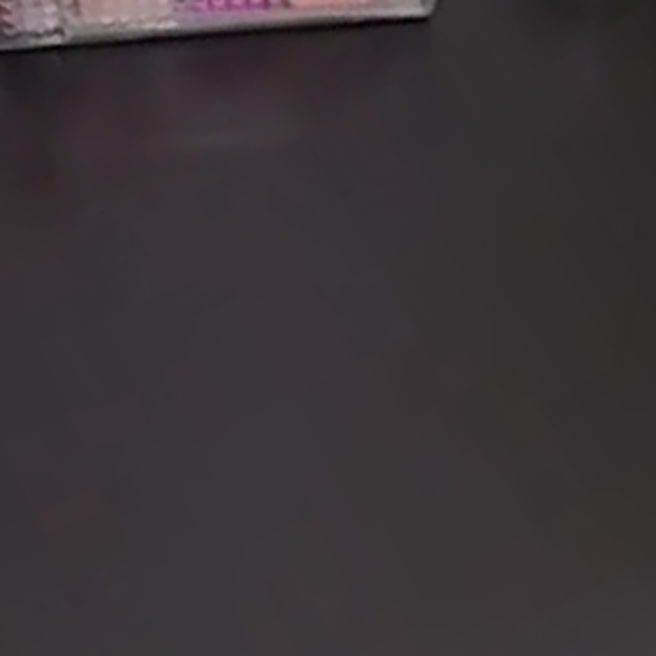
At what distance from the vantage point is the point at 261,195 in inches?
27.21

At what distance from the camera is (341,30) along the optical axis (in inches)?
24.47

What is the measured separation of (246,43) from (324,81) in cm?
5.2

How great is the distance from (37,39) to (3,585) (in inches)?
14.07

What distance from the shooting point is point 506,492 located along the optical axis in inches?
31.97

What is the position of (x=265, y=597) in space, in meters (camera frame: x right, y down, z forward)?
(-0.036, 0.154, 0.827)

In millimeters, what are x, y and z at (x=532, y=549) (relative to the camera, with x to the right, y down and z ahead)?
(117, 126, 825)

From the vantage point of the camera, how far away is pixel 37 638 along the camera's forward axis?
824 mm

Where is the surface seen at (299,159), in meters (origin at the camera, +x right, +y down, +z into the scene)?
(-0.014, -0.082, 0.680)

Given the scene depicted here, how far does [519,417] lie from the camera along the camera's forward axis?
0.795 metres

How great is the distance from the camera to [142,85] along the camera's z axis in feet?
2.040

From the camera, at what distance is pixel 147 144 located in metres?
0.657

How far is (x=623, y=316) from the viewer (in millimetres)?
770

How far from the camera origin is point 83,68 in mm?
608
